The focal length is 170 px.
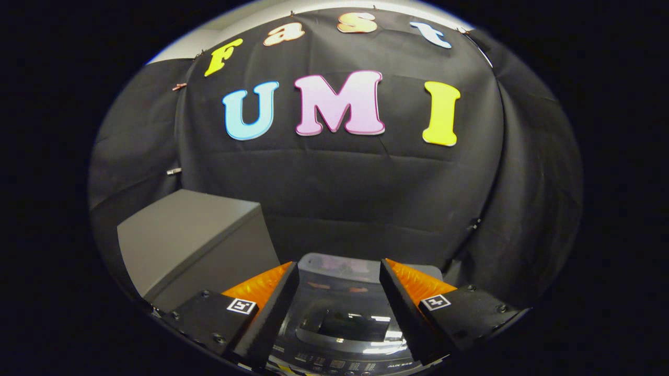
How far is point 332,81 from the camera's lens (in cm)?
47.7

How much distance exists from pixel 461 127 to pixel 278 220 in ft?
2.90

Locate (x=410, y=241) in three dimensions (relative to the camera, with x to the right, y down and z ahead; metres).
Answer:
(0.303, 0.250, 0.647)

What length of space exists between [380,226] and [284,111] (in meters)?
0.63

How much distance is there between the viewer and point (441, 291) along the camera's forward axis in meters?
0.07

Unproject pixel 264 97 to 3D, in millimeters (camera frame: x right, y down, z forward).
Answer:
(-303, -432, 531)

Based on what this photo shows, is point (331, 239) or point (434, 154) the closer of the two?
point (434, 154)

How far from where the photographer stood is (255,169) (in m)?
0.65

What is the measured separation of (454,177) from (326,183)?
48.8 cm

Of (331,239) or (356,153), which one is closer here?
(356,153)

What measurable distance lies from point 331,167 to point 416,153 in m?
0.31

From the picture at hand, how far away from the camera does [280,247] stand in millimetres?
790

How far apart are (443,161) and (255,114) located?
75.8 cm

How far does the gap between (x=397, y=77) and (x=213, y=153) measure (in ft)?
3.01

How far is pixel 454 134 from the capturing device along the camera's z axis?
0.47m

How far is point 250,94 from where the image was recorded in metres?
0.53

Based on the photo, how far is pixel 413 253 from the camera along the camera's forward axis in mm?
668

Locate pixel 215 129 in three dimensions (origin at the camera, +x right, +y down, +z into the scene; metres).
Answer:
(-0.619, -0.353, 0.613)

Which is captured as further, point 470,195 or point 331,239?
point 331,239

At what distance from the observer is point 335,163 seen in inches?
23.03

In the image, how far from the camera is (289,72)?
0.48 meters
